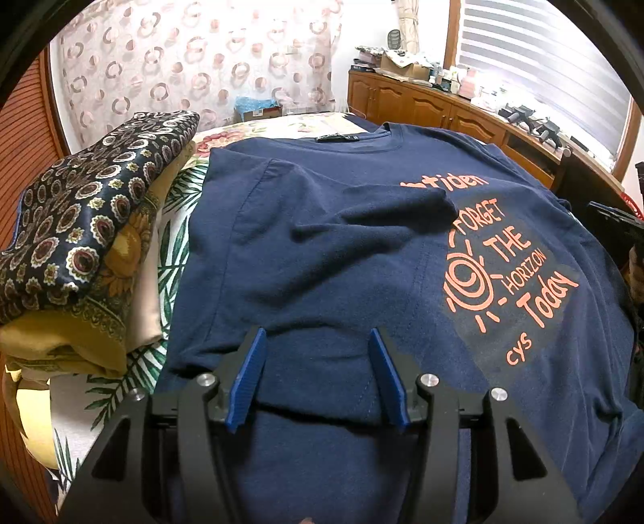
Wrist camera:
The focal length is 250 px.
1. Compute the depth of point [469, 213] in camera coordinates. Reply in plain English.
Measured from the camera, point [469, 213] is 197 millimeters away.
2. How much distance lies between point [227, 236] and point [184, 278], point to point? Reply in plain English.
The vector from point [227, 236] to point [184, 278] has a length of 42 millimeters.
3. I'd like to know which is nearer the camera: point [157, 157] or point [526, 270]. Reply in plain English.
Out of point [157, 157] and point [526, 270], closest to the camera is point [157, 157].
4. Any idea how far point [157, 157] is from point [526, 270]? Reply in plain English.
Straight-line distance, point [157, 157] to point [526, 270]: 292 millimeters.
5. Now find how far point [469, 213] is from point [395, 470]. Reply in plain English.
A straight line from point [395, 470] to point [469, 213] would be 213 millimeters long.
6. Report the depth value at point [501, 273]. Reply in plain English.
The range from the camera to point [501, 273] is 155 millimeters.
